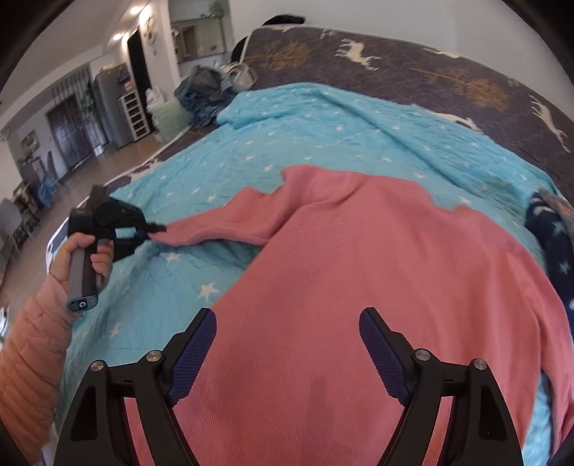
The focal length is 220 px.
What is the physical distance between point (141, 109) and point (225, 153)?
12.135ft

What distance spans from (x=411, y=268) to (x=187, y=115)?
3.803 ft

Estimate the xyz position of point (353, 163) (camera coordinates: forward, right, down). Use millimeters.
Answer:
(369, 118, -159)

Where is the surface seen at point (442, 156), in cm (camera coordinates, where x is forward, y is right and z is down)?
(46.6, 42.9, -26.6)

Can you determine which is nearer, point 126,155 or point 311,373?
point 311,373

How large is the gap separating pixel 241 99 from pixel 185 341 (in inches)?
41.39

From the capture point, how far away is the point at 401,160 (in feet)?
1.591

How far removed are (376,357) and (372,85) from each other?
3.138 ft

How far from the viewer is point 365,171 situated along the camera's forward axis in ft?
1.131

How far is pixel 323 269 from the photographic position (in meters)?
0.201

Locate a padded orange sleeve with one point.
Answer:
[29, 362]

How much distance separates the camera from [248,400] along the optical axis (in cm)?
13.3

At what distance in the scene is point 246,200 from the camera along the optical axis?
0.289 m

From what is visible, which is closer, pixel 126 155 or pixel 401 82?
pixel 401 82

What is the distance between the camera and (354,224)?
0.233 m

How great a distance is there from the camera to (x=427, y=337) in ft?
0.490

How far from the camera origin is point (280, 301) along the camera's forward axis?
182 mm

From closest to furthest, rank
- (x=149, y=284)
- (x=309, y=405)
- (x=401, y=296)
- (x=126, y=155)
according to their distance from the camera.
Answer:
(x=309, y=405)
(x=401, y=296)
(x=149, y=284)
(x=126, y=155)
